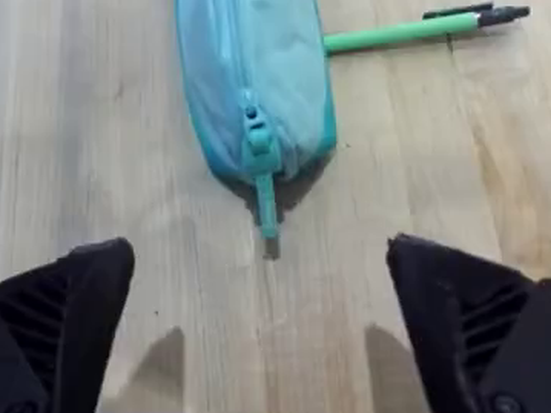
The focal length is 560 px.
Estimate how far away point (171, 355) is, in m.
0.297
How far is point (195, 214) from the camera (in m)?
0.323
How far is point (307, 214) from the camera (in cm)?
32.2
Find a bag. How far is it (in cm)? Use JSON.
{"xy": [252, 49], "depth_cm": 25.8}
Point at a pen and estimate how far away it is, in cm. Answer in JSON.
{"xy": [467, 19], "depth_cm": 34.9}
